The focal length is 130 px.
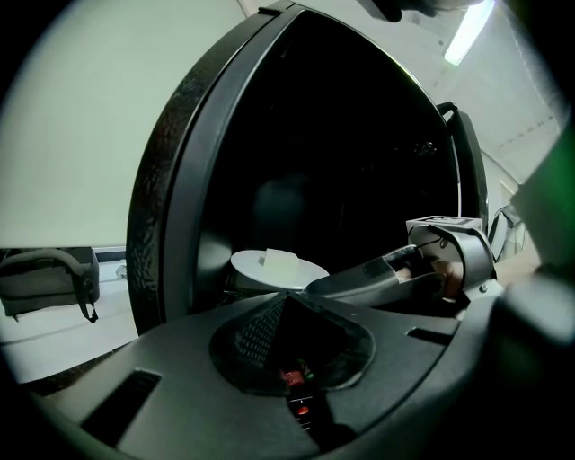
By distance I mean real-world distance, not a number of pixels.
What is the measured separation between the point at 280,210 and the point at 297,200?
0.06 metres

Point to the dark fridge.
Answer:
(171, 162)

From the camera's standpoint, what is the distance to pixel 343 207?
404 millimetres

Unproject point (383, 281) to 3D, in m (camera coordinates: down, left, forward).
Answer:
(0.038, -0.069, 0.081)

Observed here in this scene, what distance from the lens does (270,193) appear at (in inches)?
13.96

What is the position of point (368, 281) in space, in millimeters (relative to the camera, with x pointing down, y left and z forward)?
(39, -60, 88)

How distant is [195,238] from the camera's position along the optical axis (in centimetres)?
5.1

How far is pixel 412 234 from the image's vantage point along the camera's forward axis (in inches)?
3.69

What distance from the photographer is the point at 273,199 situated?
0.36 meters

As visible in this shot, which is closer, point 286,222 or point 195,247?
point 195,247

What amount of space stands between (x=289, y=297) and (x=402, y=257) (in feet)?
0.32

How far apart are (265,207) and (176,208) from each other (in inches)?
12.22

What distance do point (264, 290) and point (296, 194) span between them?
0.954ft

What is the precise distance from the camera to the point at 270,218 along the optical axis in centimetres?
35.9

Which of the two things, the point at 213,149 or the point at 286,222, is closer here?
the point at 213,149

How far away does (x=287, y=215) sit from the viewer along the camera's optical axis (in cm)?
37.1

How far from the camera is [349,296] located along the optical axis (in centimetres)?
8.9
